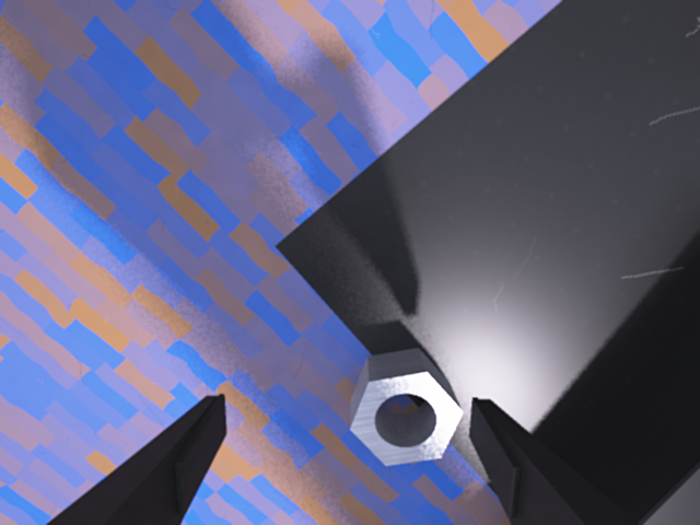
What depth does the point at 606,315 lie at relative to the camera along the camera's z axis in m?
0.152

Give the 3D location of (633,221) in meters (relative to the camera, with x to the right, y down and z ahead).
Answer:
(0.111, -0.016, 0.143)

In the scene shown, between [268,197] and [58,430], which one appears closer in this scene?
[268,197]

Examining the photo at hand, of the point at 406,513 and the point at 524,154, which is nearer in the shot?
the point at 524,154

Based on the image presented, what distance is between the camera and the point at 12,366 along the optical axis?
6.49 inches

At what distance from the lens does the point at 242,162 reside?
0.142 meters

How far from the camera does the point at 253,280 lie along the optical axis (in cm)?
15.3

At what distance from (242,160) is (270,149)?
0.039 feet

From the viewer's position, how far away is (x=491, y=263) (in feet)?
0.487

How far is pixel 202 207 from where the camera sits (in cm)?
14.6

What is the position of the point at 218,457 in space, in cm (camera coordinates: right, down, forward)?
(-6.2, 9.2, 17.4)

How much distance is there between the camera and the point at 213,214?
0.147 meters

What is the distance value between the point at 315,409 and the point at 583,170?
0.148 m

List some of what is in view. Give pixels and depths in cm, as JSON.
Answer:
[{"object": "nut", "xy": [410, 428], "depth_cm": 15.6}]

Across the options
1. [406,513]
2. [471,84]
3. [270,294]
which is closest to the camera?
[471,84]

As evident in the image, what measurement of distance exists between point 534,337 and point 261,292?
117 millimetres

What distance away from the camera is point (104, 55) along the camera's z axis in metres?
0.134

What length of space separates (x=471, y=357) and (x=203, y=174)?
0.438 feet
